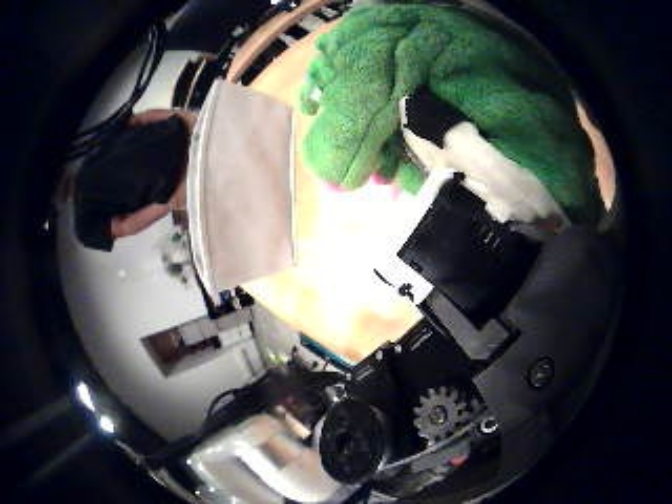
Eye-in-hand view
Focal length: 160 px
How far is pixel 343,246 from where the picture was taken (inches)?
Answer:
approx. 9.2 in
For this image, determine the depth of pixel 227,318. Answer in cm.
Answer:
approx. 242.6 cm
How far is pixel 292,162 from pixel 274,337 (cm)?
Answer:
approx. 290.4 cm
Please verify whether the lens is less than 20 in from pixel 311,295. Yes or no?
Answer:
yes
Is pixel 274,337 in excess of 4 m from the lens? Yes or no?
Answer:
no
